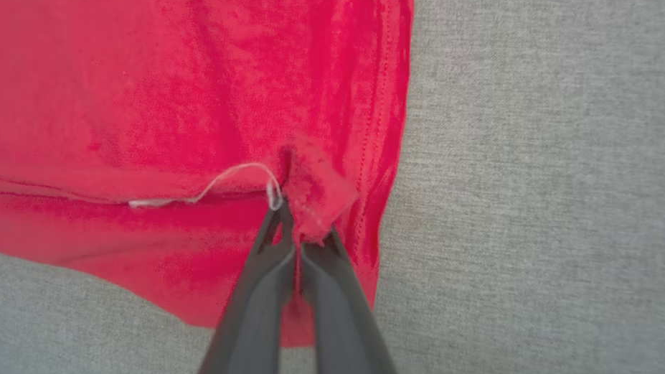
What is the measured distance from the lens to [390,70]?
15.5cm

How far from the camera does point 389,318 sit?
151 millimetres

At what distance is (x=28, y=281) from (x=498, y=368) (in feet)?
0.788

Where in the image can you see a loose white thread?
(273, 196)

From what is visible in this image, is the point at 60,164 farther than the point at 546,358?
Yes

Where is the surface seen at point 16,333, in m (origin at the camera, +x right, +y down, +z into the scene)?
(-0.186, 0.088, 0.183)

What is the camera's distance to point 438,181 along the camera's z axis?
0.504 feet

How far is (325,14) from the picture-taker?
0.161 m

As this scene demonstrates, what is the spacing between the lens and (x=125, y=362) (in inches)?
6.69

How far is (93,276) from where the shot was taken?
6.84 inches

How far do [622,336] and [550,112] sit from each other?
0.285 feet

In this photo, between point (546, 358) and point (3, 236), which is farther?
point (3, 236)

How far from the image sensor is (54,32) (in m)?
0.187

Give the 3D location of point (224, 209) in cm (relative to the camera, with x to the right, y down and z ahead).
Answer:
(-5.0, 1.0, 15.8)

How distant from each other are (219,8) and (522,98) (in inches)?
5.75

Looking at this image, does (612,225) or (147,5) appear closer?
(612,225)

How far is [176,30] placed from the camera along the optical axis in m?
0.175

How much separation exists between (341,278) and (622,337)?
4.97 inches
